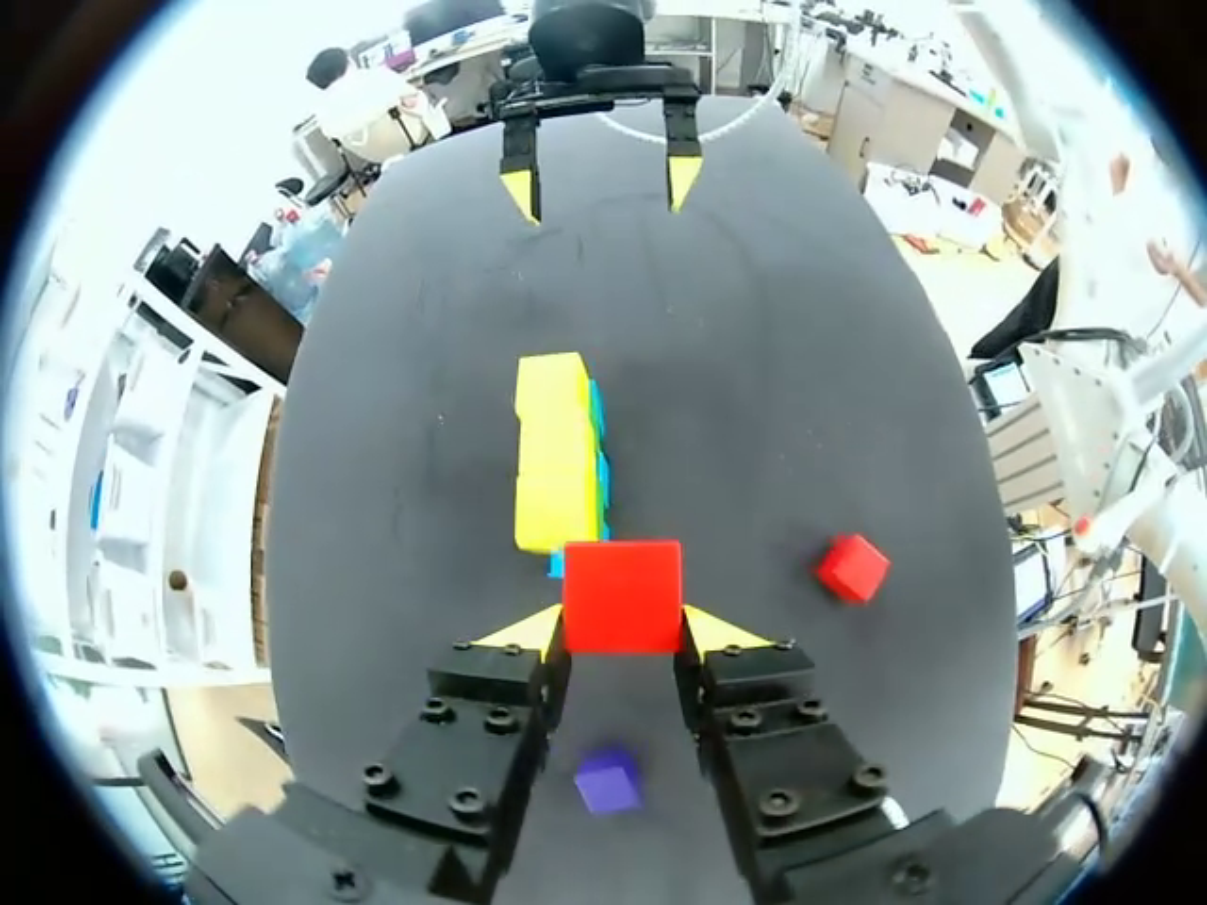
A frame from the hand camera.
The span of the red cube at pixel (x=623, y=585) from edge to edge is three centimetres.
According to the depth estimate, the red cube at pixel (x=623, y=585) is ten centimetres from the camera.
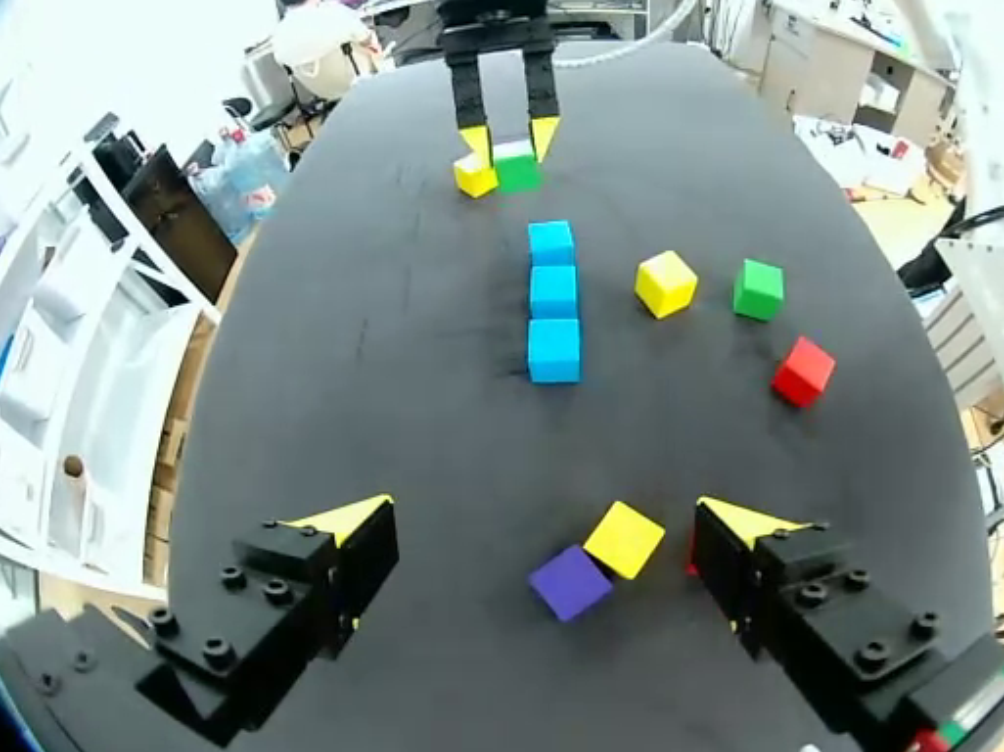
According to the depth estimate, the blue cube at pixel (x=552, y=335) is twenty-five centimetres from the camera.
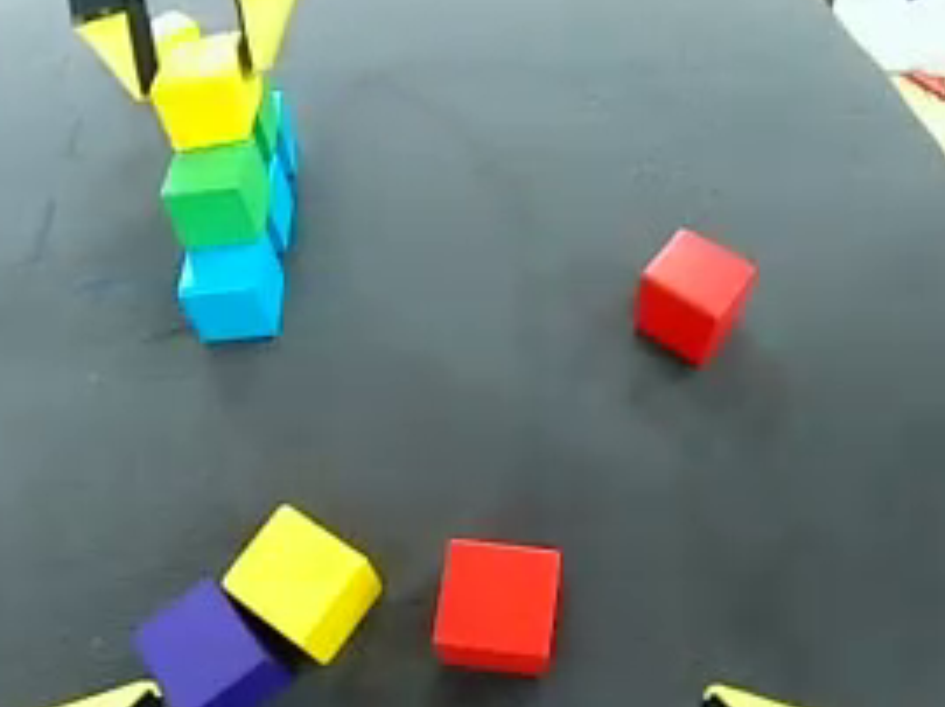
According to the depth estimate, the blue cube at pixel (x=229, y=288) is twenty-five centimetres from the camera.
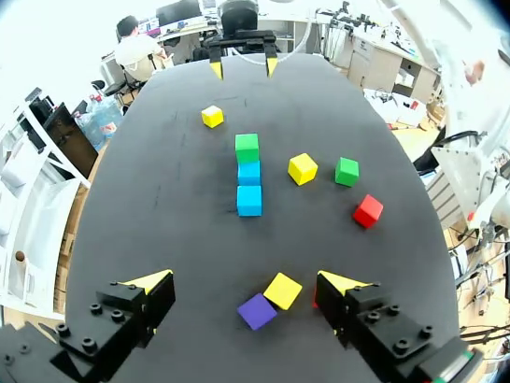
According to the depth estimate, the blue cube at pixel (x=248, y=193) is twenty-five centimetres from the camera.
